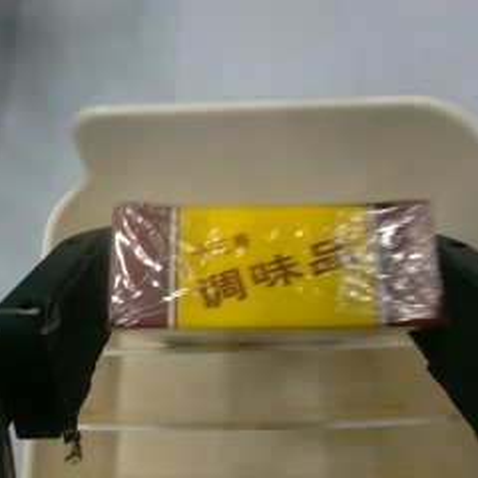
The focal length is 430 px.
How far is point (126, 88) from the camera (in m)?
0.237
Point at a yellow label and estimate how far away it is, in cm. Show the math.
Position in the image: (275, 263)
Edges: (175, 268), (374, 266)
Size in the image = √((374 - 175)² + (268 - 266)²) = 199 px
True size ≈ 3.5 cm
Depth = focal length × true size / size in the image = 430 × 3.5 / 199 = 7.6 cm
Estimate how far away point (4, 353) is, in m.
0.066
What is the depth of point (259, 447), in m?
0.183
